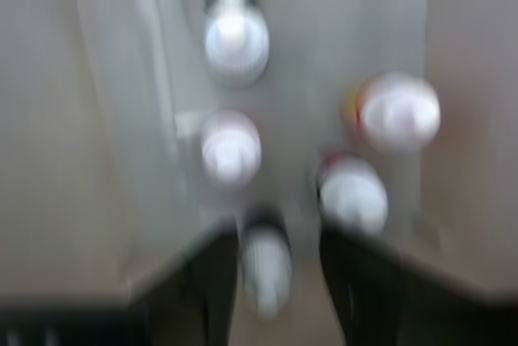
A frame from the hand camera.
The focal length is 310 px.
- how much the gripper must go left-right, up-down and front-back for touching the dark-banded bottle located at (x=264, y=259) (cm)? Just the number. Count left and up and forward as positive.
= +0.5, -0.5, -1.1
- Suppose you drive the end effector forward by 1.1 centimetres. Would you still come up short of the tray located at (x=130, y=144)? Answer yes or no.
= Yes.
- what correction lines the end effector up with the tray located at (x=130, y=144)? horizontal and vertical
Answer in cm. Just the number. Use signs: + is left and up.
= +5.8, +2.4
